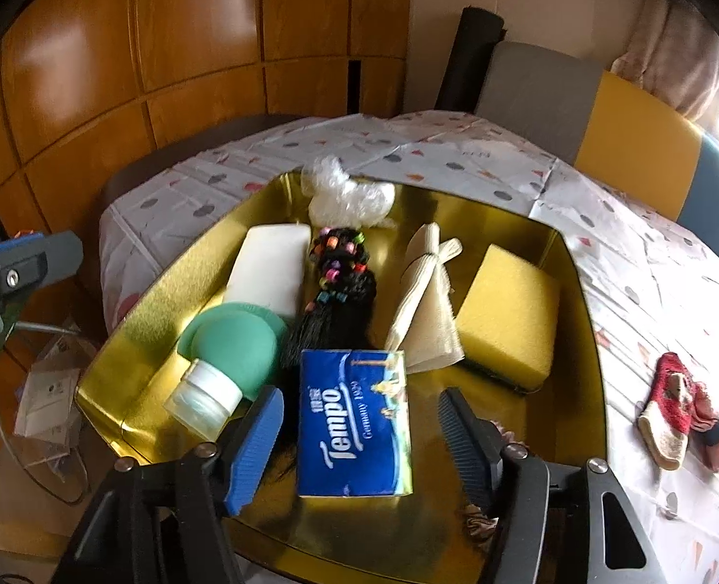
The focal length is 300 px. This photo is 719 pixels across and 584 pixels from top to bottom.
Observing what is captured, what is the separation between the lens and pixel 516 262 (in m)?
0.21

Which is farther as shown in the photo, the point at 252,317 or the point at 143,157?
the point at 143,157

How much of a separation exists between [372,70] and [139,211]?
3.616ft

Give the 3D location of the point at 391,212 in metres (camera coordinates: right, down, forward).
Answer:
(0.030, -0.075, 0.274)

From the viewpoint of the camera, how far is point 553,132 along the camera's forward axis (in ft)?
2.20

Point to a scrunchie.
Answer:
(481,522)

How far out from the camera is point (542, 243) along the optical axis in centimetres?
23.2

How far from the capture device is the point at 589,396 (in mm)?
122

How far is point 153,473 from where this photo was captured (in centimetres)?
5.7

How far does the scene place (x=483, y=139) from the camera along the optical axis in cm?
53.4

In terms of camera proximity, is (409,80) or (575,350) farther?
(409,80)

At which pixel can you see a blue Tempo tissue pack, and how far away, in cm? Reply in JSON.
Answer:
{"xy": [355, 422], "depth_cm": 12.5}

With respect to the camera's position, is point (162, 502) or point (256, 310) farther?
point (256, 310)

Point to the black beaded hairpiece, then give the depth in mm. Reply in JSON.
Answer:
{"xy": [343, 274], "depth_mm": 188}

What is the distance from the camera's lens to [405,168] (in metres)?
0.40

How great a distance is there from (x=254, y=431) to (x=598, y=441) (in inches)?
6.12

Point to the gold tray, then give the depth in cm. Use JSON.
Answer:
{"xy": [178, 284], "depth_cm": 18.2}

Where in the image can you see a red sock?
(673, 410)

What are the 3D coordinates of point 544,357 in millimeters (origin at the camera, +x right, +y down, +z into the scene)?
(113, 38, 153)

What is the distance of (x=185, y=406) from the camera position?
126 millimetres

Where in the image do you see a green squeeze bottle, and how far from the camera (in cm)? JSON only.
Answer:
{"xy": [231, 347], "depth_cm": 15.0}

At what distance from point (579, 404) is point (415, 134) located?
563mm

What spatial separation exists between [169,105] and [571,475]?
95.7 centimetres
